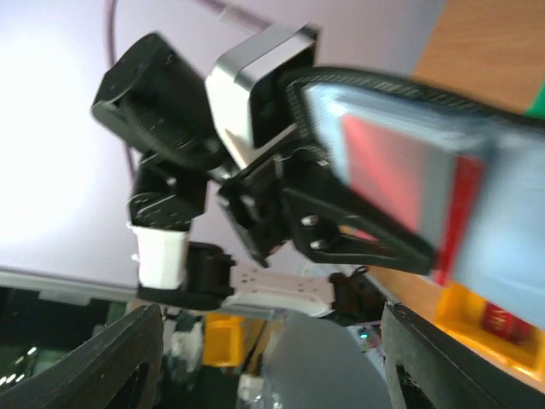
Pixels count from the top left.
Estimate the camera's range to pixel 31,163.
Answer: 66.9 centimeters.
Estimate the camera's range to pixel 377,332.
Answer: 65.2 centimeters.
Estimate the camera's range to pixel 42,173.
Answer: 68.1 centimeters.
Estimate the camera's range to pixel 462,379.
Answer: 5.6 centimeters.
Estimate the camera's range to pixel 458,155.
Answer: 10.4 centimeters.
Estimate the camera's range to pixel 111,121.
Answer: 22.4 centimeters.
